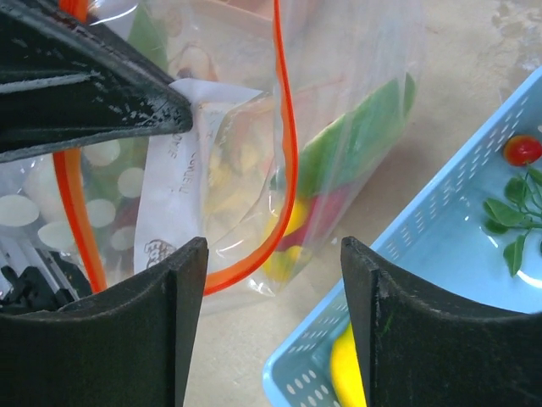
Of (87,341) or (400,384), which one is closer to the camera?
(87,341)

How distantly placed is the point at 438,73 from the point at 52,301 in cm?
53.0

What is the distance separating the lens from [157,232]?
0.514 feet

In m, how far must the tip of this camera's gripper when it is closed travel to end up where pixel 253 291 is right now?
0.195

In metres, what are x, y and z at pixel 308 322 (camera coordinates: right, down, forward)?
(0.022, 0.078, 0.226)

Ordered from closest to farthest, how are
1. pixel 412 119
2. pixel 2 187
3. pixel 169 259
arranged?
pixel 169 259, pixel 2 187, pixel 412 119

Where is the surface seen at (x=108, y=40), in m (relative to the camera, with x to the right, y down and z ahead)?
(-0.056, -0.055, 0.109)

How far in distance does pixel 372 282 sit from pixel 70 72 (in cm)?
11.8

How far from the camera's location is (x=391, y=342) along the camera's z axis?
86mm

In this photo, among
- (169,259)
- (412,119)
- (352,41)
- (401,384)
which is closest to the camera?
(401,384)

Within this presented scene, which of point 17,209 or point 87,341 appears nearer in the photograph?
point 87,341

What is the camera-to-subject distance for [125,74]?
0.357 ft

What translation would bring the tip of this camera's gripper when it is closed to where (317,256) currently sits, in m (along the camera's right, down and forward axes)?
(0.040, 0.030, 0.169)

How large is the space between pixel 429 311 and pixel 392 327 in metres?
0.021

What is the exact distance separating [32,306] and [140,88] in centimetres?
45.9

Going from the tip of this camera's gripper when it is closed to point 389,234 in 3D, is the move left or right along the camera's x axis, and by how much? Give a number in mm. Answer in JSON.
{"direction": "right", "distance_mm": 77}

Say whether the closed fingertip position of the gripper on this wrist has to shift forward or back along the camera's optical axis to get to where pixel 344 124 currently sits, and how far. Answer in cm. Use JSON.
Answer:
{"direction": "forward", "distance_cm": 9.4}

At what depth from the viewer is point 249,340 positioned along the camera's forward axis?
1.069 ft

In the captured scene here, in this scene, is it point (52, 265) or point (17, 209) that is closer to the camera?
point (17, 209)

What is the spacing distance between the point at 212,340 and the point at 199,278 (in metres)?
0.237

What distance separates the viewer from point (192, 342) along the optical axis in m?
0.123

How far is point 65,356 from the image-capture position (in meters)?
0.053

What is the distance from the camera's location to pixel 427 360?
6.6cm

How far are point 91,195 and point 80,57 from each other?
210 mm

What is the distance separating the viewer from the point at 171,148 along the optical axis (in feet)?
0.447

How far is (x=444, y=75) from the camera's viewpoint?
1.055 feet

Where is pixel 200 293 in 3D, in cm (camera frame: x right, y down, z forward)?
(-3.1, 3.5, 13.4)
